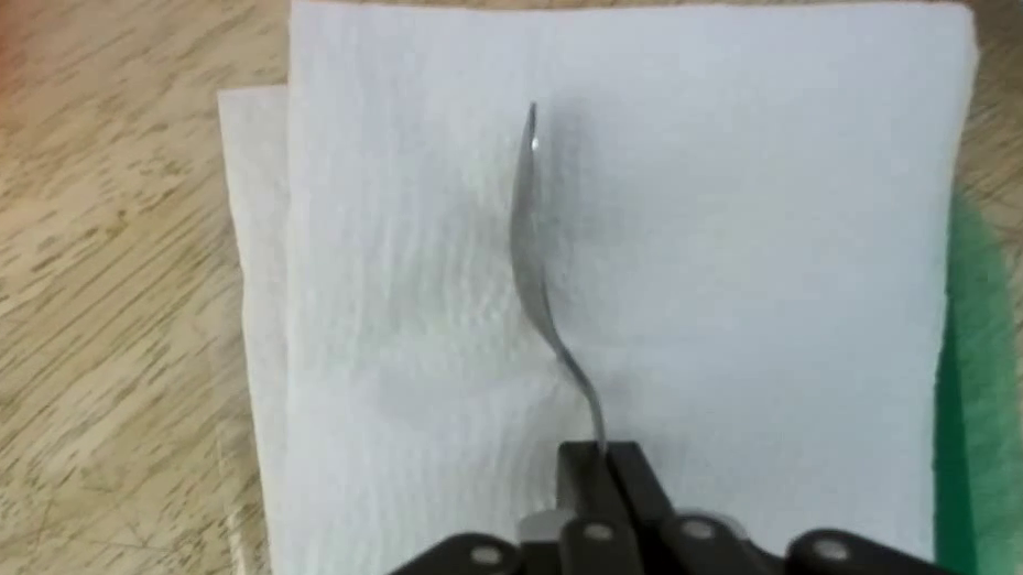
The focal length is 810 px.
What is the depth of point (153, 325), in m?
0.18
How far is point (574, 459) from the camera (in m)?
0.16
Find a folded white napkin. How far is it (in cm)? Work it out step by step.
Position in the image: (759, 277)
Endpoints: (244, 316), (944, 319)
Apparent span = √((944 − 244)² + (319 − 316)²) = 700 px
Physical span ≈ 15.5 cm
Depth = focal length × physical span / apparent span = 810 × 15.5 / 700 = 17.9 cm
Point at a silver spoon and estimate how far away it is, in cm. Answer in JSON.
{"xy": [526, 248], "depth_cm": 17.5}
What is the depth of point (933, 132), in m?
0.18
